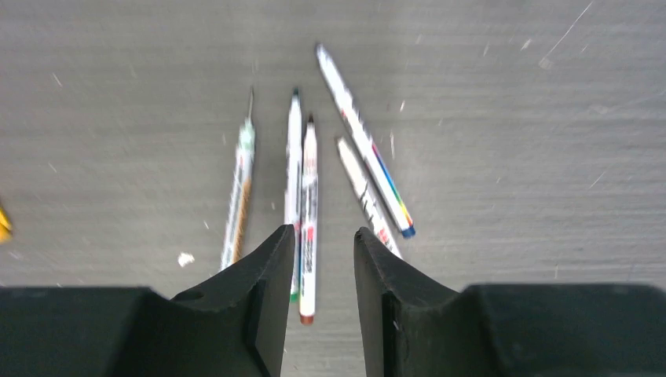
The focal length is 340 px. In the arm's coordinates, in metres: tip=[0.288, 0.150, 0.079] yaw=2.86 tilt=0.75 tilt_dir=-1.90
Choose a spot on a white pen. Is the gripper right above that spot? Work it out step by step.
White pen: at (366, 147)
Going straight down, the gripper lands at: (319, 209)
Gap right in the image ≈ 0.031 m
Gap up in the image ≈ 0.038 m
Image right, in the arm's axes = (cos(yaw), sin(yaw)) = (cos(2.86), sin(2.86)) = (-0.961, 0.278)
Image up, in the arm's axes = (-sin(yaw), cos(yaw)) = (-0.278, -0.961)
Move = gap right × image right + gap up × image up = 0.031 × (-0.961, 0.278) + 0.038 × (-0.278, -0.961) = (-0.040, -0.028) m
New position = tip + move = (0.288, 0.150) + (-0.040, -0.028) = (0.248, 0.122) m
Distance to move = √((-0.040)² + (-0.028)²) = 0.049 m
Lined up (within 0.02 m)? 0.049 ≥ 0.02, so no
